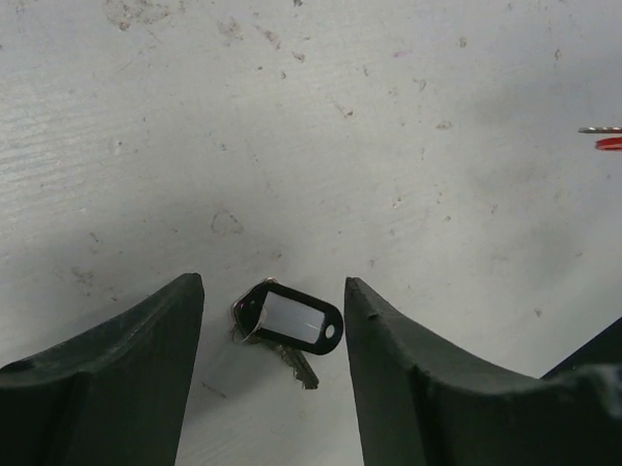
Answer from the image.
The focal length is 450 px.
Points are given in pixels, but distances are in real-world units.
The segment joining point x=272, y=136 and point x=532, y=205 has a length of 164 mm.
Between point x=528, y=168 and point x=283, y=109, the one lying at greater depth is point x=528, y=168.
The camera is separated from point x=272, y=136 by 178 mm.
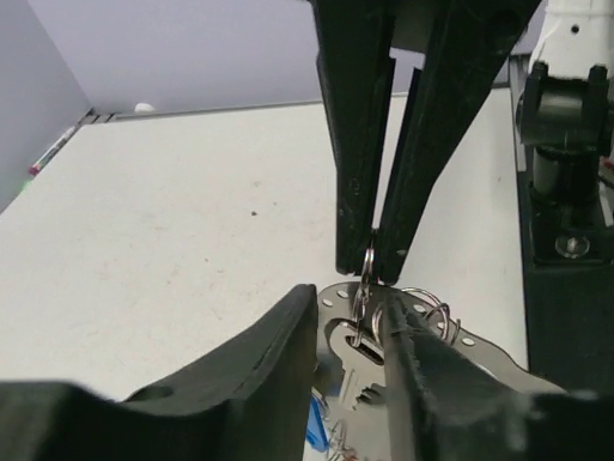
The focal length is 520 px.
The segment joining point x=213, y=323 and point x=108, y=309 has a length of 132 mm.
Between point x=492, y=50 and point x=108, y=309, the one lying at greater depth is point x=108, y=309.
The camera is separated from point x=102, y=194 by 756 mm.
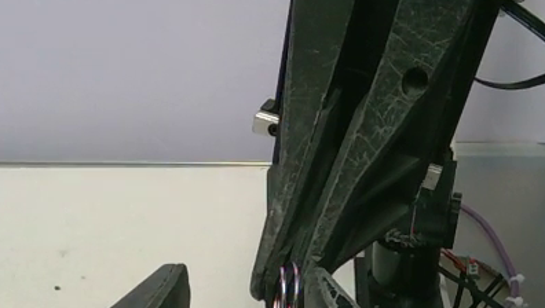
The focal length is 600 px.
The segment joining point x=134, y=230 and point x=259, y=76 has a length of 272 mm.
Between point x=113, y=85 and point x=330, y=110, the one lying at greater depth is point x=113, y=85.
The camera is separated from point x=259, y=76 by 813 mm.
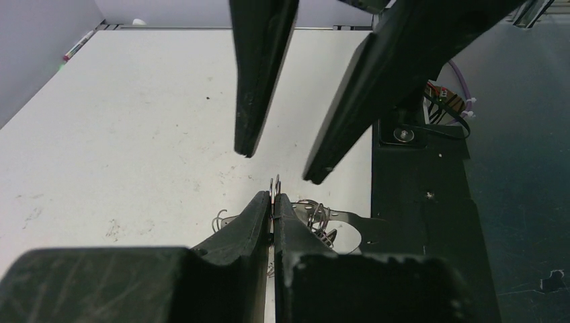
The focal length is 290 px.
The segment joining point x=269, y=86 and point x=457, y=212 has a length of 366 mm.
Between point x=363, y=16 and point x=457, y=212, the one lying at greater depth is point x=363, y=16.
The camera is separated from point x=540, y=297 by 309 mm.
